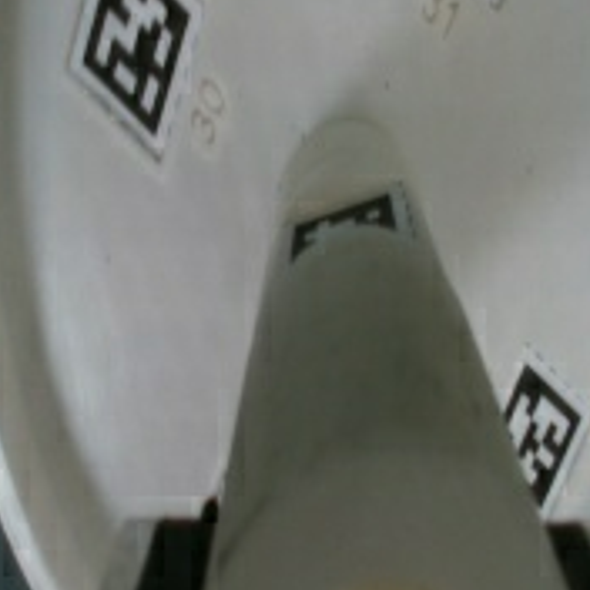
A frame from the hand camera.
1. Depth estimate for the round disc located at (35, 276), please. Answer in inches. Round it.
6 in
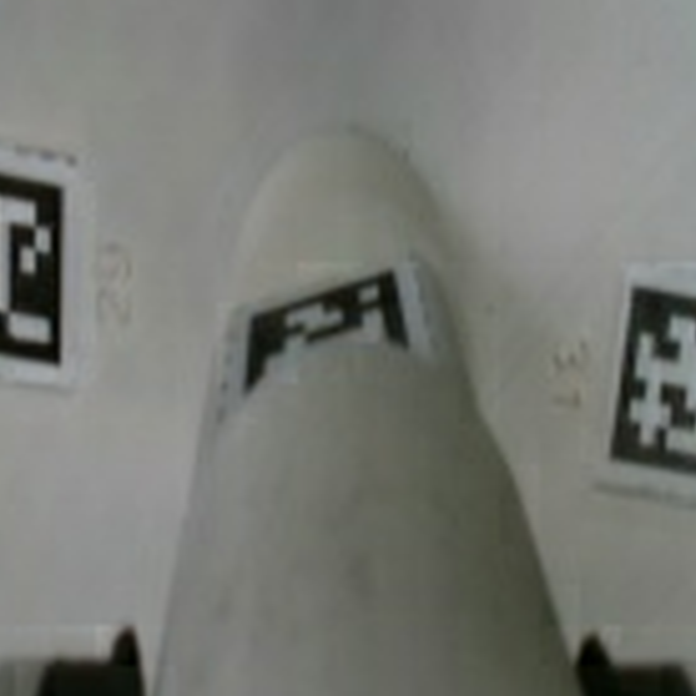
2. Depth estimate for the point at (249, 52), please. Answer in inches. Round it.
5 in
